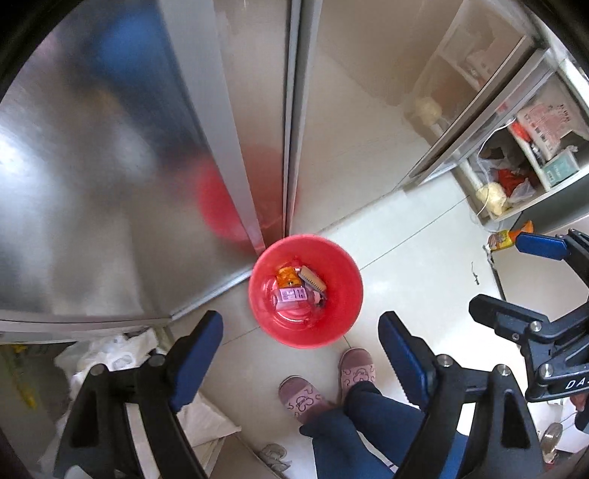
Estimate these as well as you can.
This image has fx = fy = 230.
The estimated depth of the pale tiled floor at (418, 266) from the camera is 0.671 m.
Out of the red bucket at (335, 324) and the steel cabinet at (106, 184), closest to the camera is the steel cabinet.
The image puts the point at (179, 152) at a depth of 0.118 m.
For the point at (362, 164) versus the point at (251, 154), the deeper object is the point at (362, 164).
